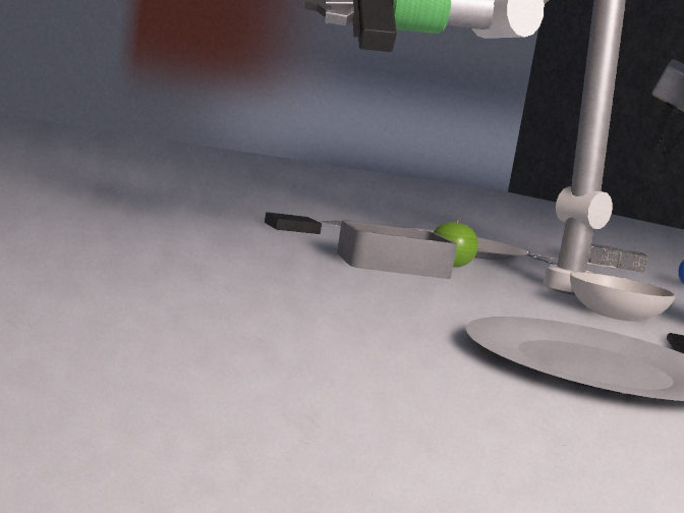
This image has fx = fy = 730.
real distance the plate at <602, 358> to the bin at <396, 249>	15.7 in
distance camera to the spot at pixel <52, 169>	69.5 in
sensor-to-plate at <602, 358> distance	27.6 in
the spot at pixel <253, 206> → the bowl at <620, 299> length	37.2 in
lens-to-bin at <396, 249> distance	41.0 in
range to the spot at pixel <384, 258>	40.9 in
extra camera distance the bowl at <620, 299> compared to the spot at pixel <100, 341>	14.9 in
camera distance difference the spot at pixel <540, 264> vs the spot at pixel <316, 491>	42.1 in
